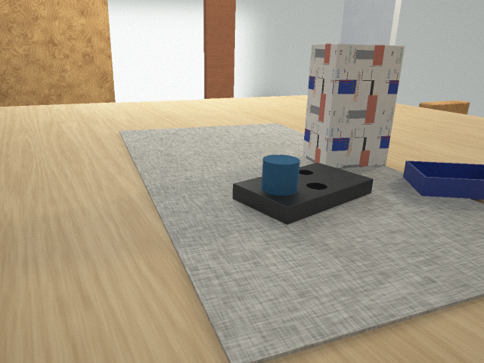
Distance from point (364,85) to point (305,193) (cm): 16.0
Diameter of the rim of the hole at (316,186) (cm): 1.7
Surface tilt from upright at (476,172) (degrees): 0
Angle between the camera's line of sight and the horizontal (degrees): 19
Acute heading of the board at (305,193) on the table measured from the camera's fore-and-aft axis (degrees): 49
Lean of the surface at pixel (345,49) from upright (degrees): 0
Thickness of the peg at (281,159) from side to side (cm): 2.9
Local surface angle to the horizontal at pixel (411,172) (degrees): 90
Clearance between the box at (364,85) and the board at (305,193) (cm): 2.4
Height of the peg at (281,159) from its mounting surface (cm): 2.5
